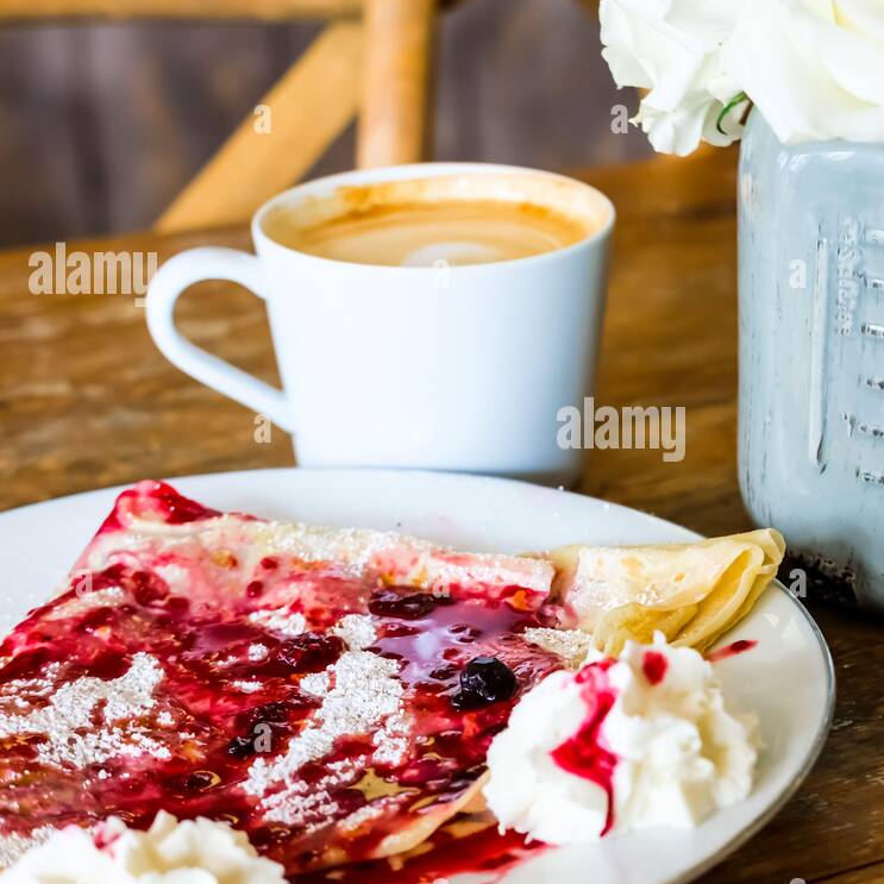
Query: Roughly how far is the white coffee cup seen at [411, 344] from the latte art foam seen at [439, 220] in the actual scene? Use m. No need to be exact.
Result: 0.09 m
Query: Checking: how far is point [545, 333] from my camera right now? Use m. No need to be exact.
Result: 0.61 m
Query: I want to know how far the white coffee cup is from the camera. Use m. No need to be exact.
Result: 0.60 m
